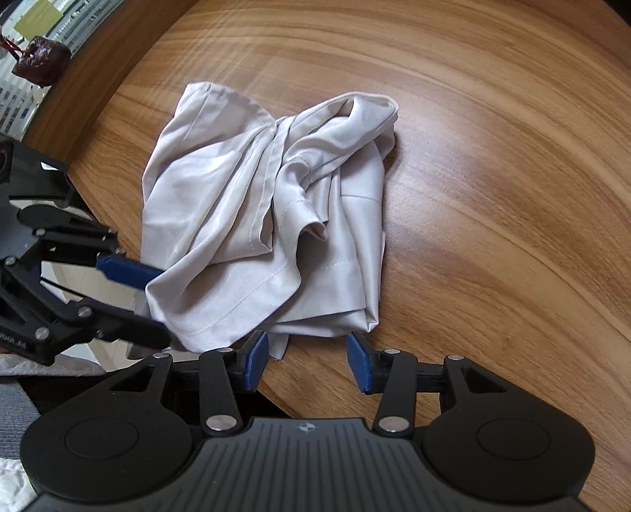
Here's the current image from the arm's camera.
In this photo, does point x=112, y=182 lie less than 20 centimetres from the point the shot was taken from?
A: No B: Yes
A

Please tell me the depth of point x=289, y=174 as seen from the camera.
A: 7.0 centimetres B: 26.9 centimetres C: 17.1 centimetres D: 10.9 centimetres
C

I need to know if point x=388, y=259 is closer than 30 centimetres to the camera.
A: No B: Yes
B

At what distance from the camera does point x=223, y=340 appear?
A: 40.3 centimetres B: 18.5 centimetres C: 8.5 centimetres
B

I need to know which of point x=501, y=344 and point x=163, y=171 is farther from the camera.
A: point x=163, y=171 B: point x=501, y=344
A

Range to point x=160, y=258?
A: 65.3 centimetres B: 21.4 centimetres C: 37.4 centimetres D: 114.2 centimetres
B

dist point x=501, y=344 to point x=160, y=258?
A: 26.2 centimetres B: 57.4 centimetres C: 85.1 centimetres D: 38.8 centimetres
A

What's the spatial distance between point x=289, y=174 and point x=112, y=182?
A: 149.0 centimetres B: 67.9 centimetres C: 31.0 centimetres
C

